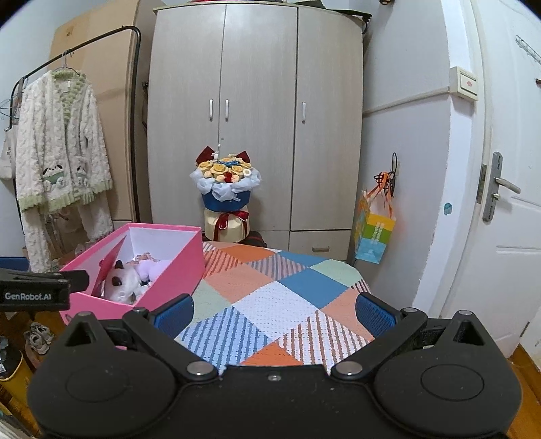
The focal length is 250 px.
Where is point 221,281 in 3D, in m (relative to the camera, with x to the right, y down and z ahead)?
(-0.116, 0.095, 0.548)

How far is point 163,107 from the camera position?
3.238 ft

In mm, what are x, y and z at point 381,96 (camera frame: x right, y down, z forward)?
(506, -671, 970)

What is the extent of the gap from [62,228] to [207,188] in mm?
1159

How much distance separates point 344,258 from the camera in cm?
142.8

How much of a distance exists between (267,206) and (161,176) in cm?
55.3

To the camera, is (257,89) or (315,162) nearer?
(257,89)

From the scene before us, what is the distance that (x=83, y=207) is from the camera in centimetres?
106.6

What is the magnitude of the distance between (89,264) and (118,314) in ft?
0.68

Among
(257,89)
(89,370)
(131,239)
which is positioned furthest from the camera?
(257,89)

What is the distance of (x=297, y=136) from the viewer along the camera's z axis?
1132 mm

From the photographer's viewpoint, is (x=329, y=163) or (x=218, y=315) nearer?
(x=218, y=315)

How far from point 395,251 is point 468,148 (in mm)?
481

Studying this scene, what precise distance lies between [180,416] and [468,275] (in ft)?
3.10

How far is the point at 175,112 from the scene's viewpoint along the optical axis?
100.8 centimetres

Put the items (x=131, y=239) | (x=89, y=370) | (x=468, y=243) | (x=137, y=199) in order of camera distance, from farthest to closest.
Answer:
(x=137, y=199) > (x=468, y=243) > (x=131, y=239) > (x=89, y=370)

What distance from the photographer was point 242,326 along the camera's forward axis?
16.51 inches

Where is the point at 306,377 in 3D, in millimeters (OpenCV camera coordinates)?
(8, 34, 55)

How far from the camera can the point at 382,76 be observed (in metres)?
0.92

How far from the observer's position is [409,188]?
799 mm

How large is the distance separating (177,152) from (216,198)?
394 mm

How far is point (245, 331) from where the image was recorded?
0.41 m

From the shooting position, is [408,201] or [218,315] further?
[408,201]
